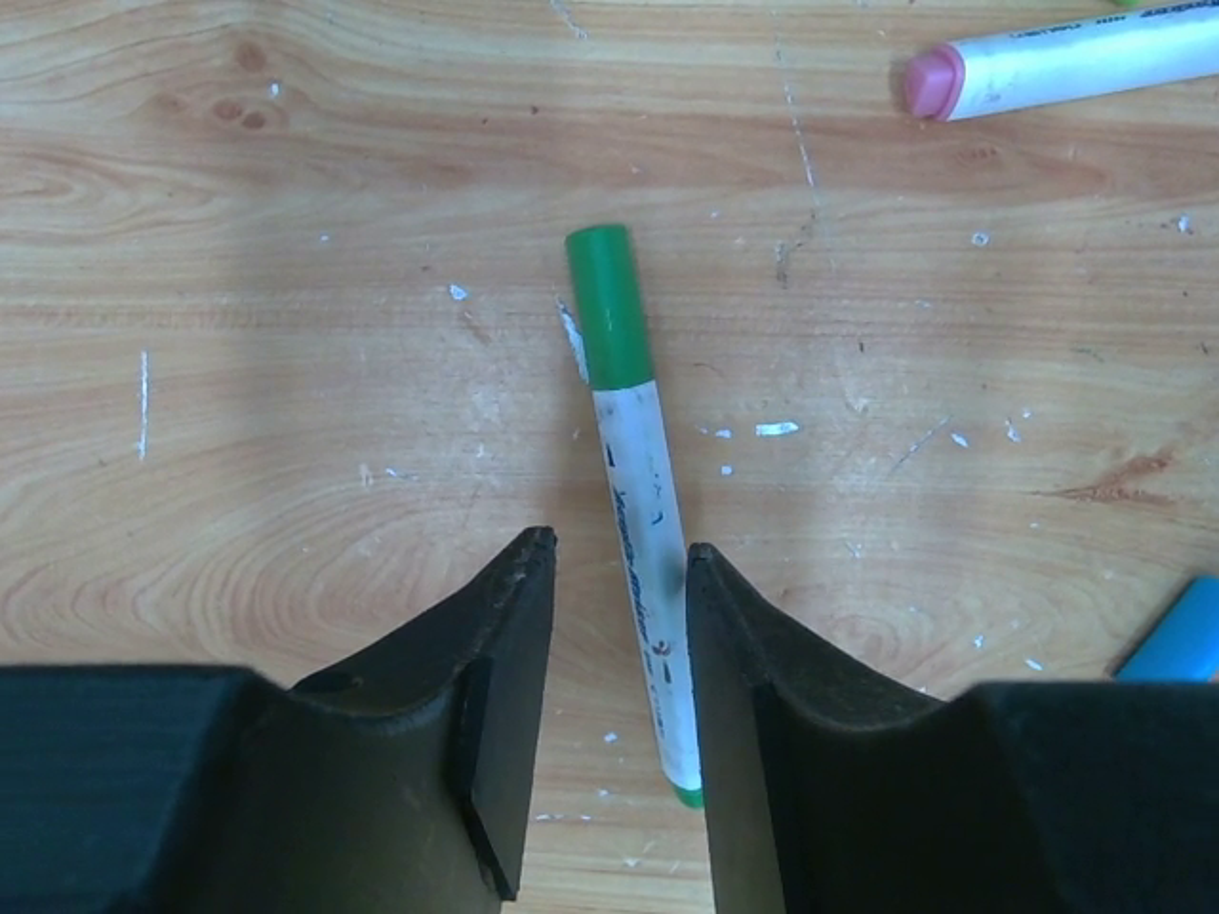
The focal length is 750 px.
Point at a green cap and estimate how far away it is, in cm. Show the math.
Position in the image: (608, 305)
Edges: (595, 227), (624, 387)
Apparent size = √((624 − 595)² + (387 − 227)²) = 163 px
Actual size ≈ 3.0 cm
Distance = focal length × actual size / apparent size = 750 × 3.0 / 163 = 13.8 cm
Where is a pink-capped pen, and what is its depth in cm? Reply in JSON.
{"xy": [1067, 65], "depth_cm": 13.0}
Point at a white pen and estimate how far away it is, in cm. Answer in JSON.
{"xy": [639, 534], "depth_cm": 14.7}
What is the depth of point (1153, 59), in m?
0.131
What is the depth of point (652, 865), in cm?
17.5
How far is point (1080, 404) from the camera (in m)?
0.152
